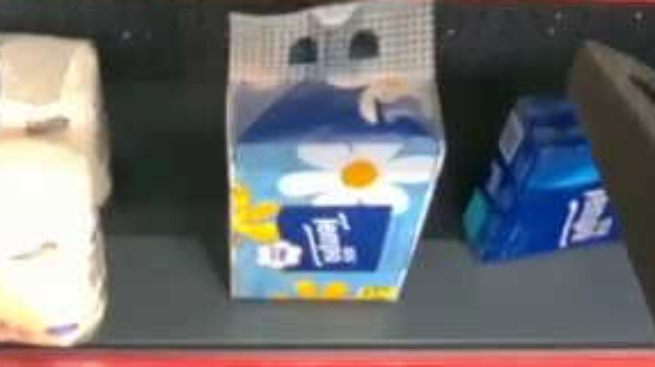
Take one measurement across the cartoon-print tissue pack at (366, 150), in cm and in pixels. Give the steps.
True size ≈ 13.2 cm
Endpoints: (230, 150), (443, 150)
Size in the image = 443 − 230 = 213 px
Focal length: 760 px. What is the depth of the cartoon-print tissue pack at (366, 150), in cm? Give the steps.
Distance from the camera = focal length × true size ÷ size in the image = 760 × 13.2 ÷ 213 = 47.1 cm
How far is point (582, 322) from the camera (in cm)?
60.2
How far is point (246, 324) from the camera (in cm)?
59.6
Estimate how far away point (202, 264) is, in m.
0.631
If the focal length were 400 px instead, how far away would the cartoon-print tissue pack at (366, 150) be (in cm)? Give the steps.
Distance from the camera = focal length × true size ÷ size in the image = 400 × 13.2 ÷ 213 = 24.8 cm
